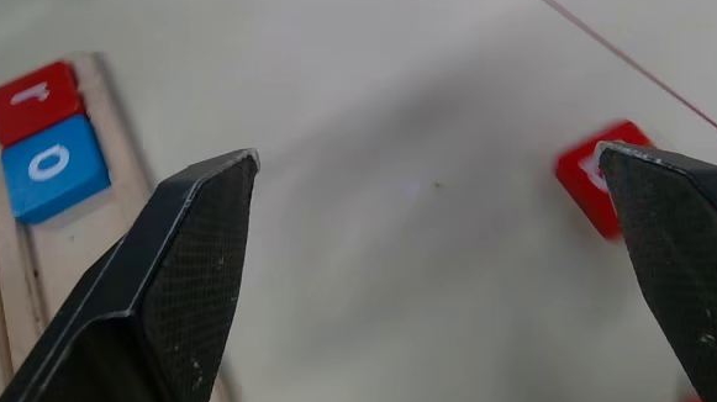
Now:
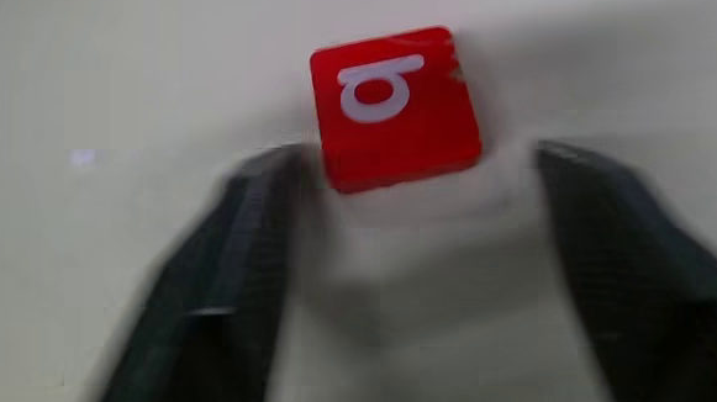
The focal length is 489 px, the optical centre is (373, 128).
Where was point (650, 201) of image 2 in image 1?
on the gripper
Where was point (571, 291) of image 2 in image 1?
on the gripper
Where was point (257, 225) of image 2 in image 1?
on the gripper
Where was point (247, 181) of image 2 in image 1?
on the gripper
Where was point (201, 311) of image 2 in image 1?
on the gripper
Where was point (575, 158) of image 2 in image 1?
on the gripper
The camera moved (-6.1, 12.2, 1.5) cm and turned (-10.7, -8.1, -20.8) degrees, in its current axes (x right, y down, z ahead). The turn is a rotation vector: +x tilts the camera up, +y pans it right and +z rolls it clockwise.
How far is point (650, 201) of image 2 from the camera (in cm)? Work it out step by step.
In image 1: it moves with the camera, so can't triangulate
Depth ≈ 7.2 cm
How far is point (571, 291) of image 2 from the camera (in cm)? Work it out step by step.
In image 1: it moves with the camera, so can't triangulate
Depth ≈ 8.5 cm
